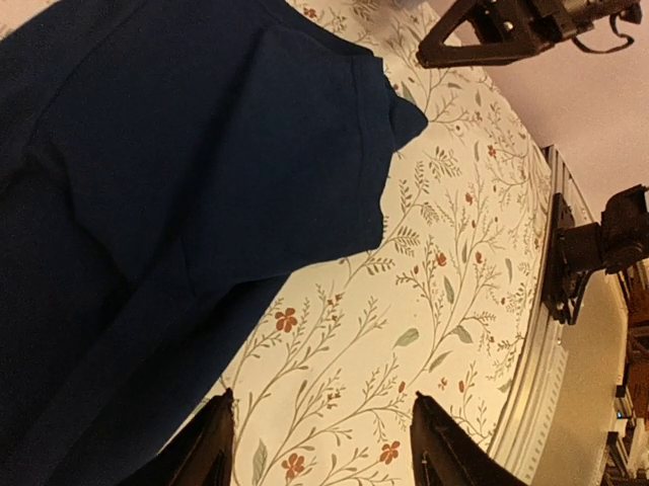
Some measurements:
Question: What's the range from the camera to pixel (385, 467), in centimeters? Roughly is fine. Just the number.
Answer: 20

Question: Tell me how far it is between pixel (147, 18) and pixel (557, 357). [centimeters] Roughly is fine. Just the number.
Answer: 54

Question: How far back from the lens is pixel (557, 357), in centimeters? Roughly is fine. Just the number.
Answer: 35

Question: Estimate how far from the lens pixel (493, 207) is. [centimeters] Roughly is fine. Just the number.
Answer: 33

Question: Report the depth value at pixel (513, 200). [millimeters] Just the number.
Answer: 362

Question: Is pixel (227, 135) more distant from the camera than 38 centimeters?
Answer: no

